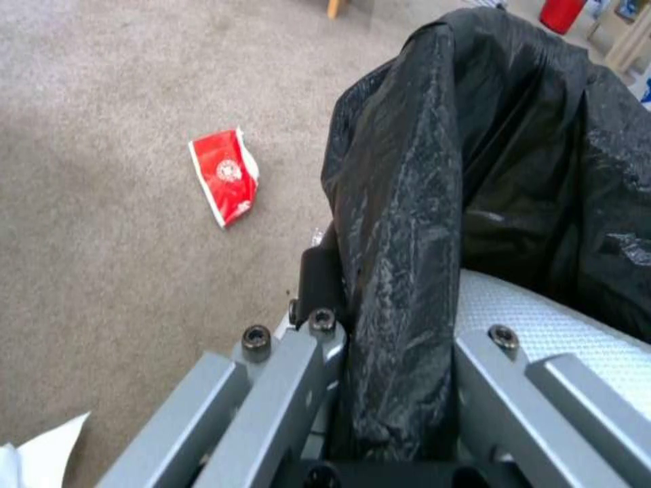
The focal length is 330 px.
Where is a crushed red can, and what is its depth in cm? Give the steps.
Pixel: (224, 167)
Edge pixels: (211, 134), (245, 212)
Size in pixels = √((245 - 211)² + (212 - 134)²) = 85 px
Physical size ≈ 15.0 cm
Distance from the camera = focal length × physical size / size in pixels = 330 × 15.0 / 85 = 58.2 cm
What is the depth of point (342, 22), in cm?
115.9
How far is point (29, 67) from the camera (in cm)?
62.7
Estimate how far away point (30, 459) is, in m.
0.32
